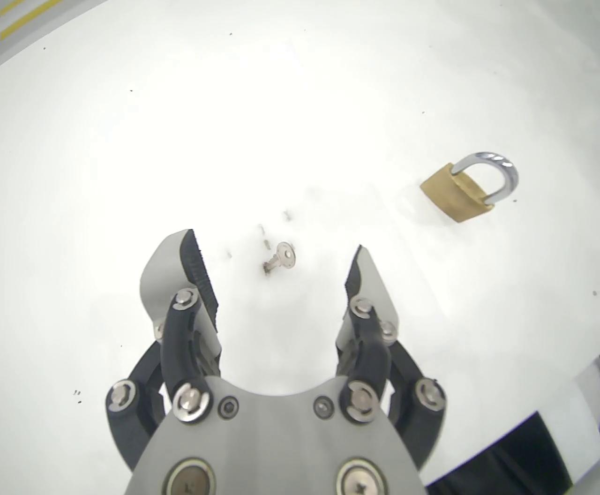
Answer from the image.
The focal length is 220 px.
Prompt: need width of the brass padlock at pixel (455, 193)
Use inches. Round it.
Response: about 2 inches

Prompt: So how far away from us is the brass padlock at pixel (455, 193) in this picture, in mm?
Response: about 163 millimetres

